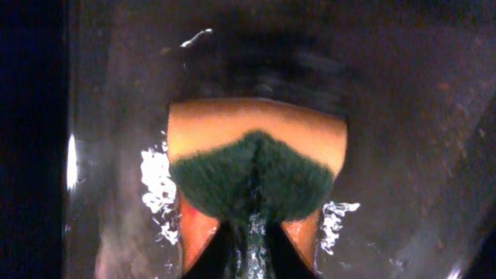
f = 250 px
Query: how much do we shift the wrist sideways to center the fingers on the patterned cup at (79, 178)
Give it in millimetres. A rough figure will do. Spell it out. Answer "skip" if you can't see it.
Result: skip
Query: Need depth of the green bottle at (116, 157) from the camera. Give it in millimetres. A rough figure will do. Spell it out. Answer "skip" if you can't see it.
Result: skip
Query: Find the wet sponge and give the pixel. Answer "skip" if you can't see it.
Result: (256, 174)
